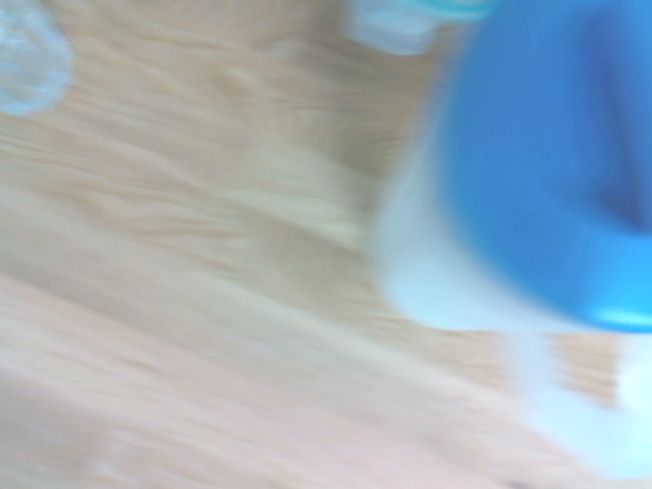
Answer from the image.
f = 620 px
Say the depth of the point at (2, 141). Report lengths in meters.

0.400 m

depth of the point at (52, 28)
Report lengths in meters.

0.402 m

In this picture, how far from the camera is the point at (45, 36), in meters?

0.401 m

depth from camera for the point at (24, 236)
Report lengths in meters.

0.399 m

For this image, determine the depth of the point at (36, 98). Report lengths in meters.

0.400 m

The point at (37, 107) is how far from the camera, in meters?

0.401 m

Is distance camera to the point at (40, 261) smaller than 0.2 m? (Y/N)

N

